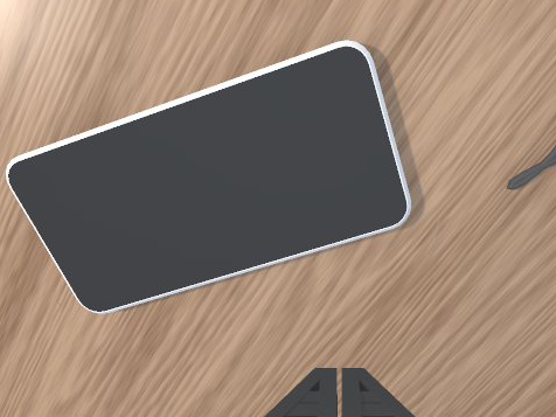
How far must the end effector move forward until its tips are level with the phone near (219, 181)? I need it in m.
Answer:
0.112 m along the approach axis.
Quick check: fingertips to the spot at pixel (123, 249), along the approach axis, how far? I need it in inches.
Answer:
Roughly 4.5 in.
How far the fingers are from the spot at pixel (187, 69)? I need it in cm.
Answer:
Around 14.7 cm, I'd say.
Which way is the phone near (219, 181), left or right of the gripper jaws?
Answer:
Left!
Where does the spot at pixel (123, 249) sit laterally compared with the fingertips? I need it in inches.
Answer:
3.6 in to the left, roughly.
